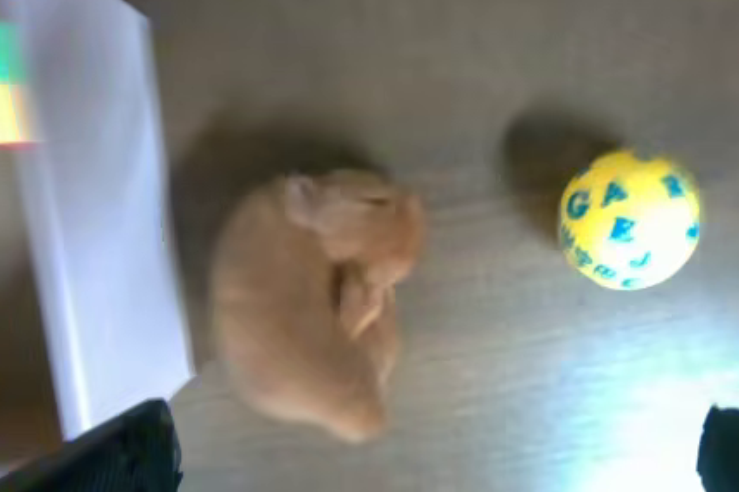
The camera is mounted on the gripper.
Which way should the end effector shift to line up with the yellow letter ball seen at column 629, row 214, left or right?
Right for the yellow letter ball seen at column 629, row 214.
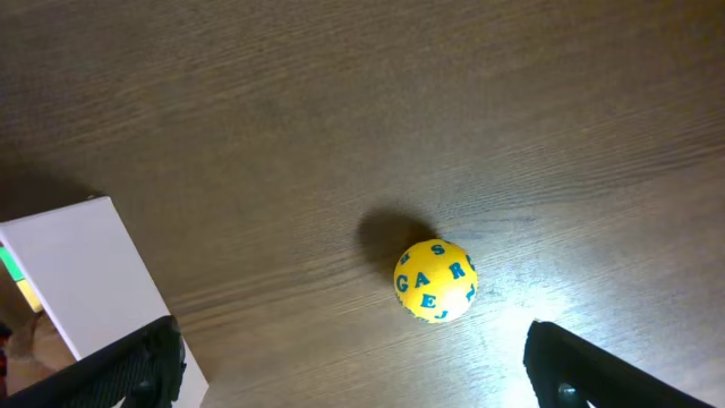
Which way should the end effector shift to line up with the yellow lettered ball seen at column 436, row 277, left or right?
Right for the yellow lettered ball seen at column 436, row 277.
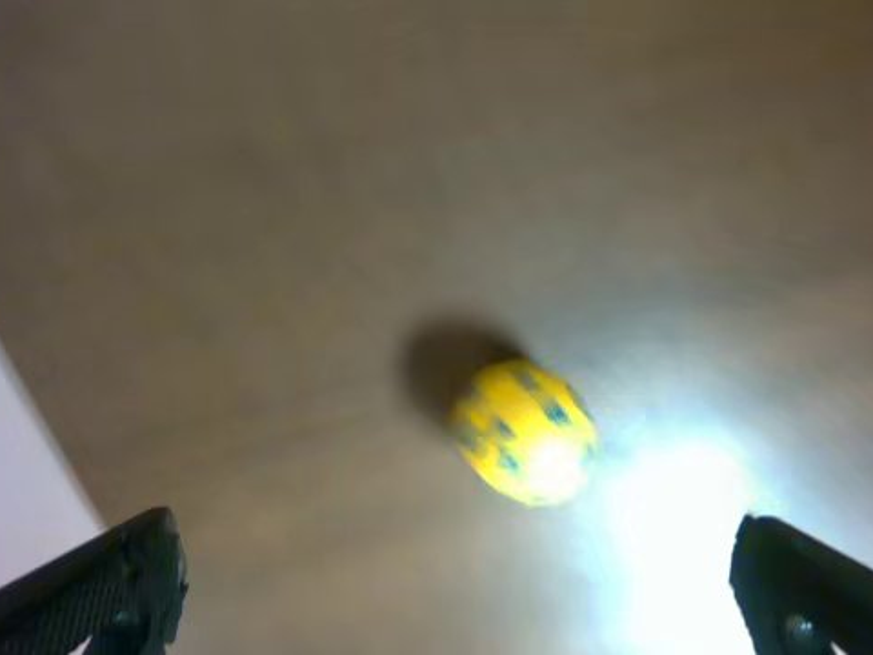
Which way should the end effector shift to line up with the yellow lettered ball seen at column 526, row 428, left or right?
Right for the yellow lettered ball seen at column 526, row 428.
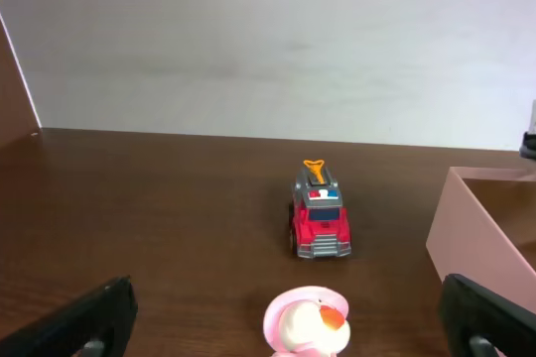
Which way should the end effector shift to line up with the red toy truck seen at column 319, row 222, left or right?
Right for the red toy truck seen at column 319, row 222.
